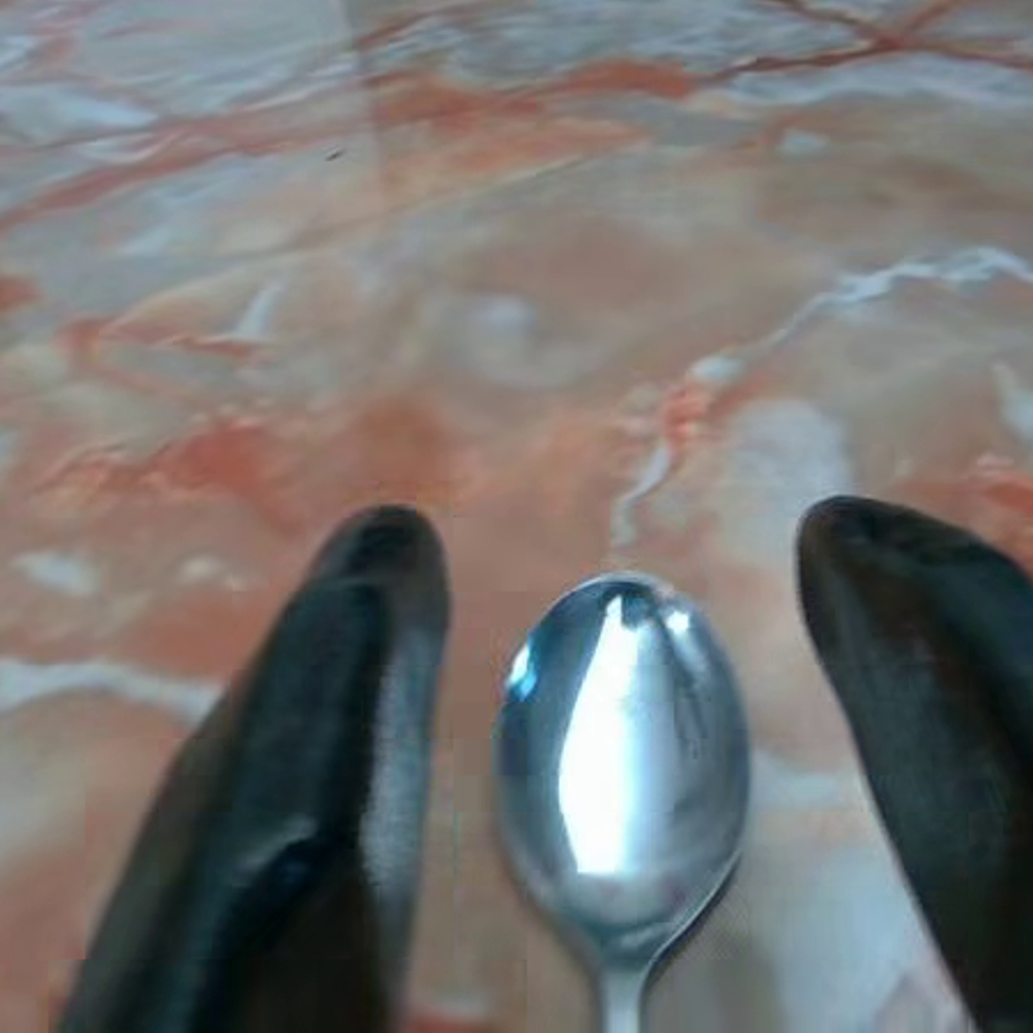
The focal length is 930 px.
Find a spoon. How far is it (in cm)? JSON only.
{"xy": [620, 753], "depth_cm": 13.1}
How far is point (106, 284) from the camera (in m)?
0.281
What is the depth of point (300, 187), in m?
0.322
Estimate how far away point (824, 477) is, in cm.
19.3
